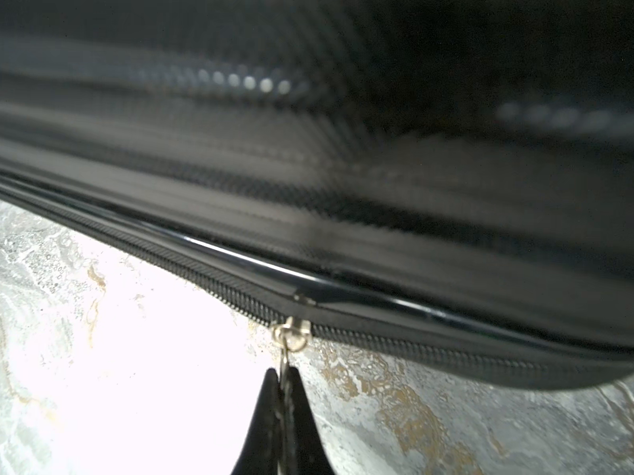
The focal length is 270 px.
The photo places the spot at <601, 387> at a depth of 0.17 m.
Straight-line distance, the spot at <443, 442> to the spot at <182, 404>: 0.16 m.
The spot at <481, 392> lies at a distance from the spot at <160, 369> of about 0.21 m.
